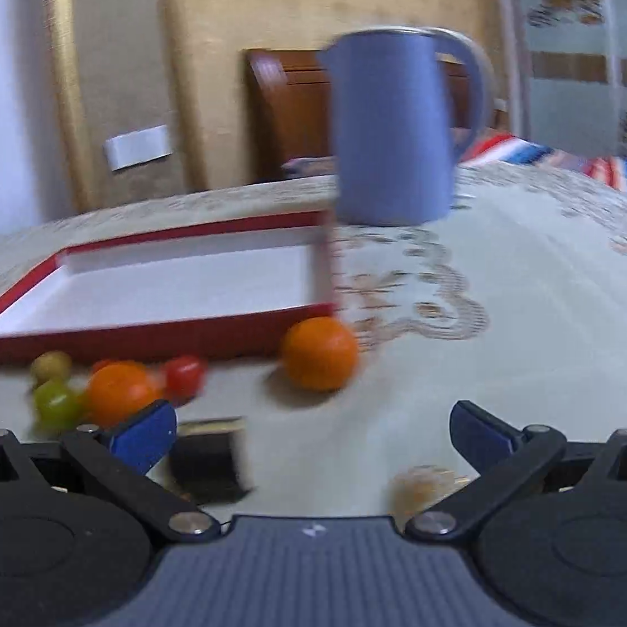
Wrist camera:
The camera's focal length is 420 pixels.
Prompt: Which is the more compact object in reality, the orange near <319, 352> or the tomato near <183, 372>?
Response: The tomato

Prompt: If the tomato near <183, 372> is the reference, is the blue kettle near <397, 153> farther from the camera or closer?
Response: Farther

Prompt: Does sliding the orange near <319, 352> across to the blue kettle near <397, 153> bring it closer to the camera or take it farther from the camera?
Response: Farther

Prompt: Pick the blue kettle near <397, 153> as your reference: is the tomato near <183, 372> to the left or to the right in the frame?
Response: Left

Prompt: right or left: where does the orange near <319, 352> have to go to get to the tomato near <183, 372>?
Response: Left

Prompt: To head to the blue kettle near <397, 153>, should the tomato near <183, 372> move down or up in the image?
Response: Up

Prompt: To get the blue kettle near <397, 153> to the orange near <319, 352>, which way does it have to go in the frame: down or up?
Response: Down

